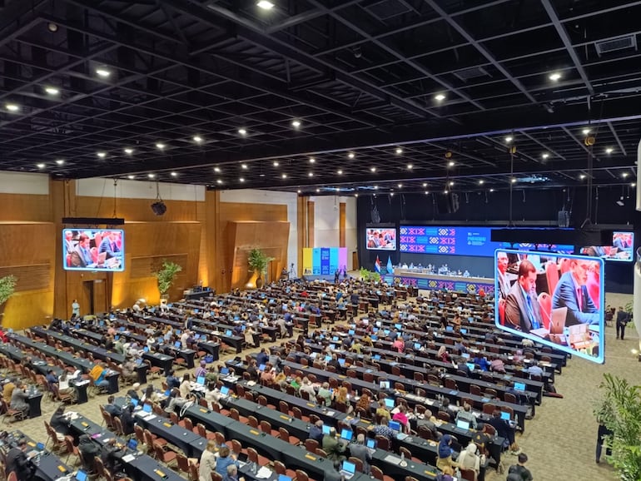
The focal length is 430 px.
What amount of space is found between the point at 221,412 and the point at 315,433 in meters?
3.00

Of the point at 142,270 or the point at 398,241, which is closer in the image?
the point at 142,270

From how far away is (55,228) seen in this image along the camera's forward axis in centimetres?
2253

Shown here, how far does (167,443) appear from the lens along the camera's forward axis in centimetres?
963

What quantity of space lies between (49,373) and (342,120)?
38.3ft

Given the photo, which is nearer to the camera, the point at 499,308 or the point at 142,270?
the point at 499,308

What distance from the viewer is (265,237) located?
33.2m

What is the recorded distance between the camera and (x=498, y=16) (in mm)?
5988

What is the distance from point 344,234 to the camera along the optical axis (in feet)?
143

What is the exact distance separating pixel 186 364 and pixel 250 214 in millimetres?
18607

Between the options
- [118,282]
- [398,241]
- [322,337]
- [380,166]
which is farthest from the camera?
[398,241]

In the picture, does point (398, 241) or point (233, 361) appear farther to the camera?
point (398, 241)

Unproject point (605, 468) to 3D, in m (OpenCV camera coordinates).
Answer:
(6.08, 4.87, 9.09)

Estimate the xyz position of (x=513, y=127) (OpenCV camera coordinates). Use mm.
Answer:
(4378, -2563, 9680)

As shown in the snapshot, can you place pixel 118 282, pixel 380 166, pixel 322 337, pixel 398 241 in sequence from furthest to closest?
pixel 398 241, pixel 118 282, pixel 380 166, pixel 322 337

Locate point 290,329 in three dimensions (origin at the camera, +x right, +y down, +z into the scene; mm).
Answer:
(-1385, 4194, 19969)

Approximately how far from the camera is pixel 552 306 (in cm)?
803

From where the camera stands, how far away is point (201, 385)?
1212 cm

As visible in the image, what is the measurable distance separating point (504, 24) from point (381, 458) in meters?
7.73

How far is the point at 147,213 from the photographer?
87.0 ft

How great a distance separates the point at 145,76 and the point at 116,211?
19.5 meters

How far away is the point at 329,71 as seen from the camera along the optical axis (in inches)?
303

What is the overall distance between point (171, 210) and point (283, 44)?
924 inches
